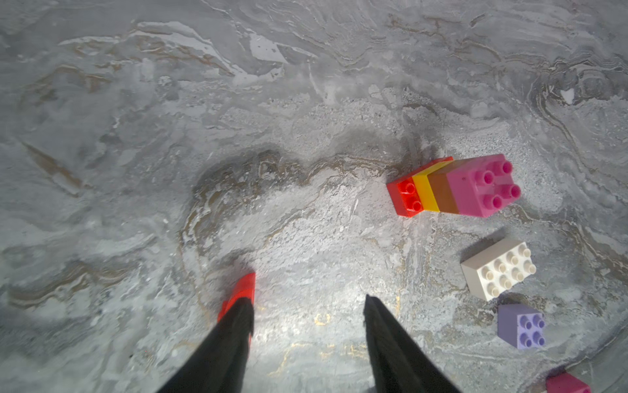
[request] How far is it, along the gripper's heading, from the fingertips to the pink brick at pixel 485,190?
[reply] Roughly 6.5 centimeters.
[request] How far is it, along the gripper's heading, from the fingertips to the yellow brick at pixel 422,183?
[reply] Roughly 10.5 centimeters.
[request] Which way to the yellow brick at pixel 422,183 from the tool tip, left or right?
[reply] Right, no doubt.
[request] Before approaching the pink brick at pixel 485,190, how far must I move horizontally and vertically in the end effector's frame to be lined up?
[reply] You'd move 11.6 centimeters to the right and 2.1 centimeters up.
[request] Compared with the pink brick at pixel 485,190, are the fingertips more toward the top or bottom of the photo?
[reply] The fingertips are nearer the bottom of the photo than the pink brick at pixel 485,190.
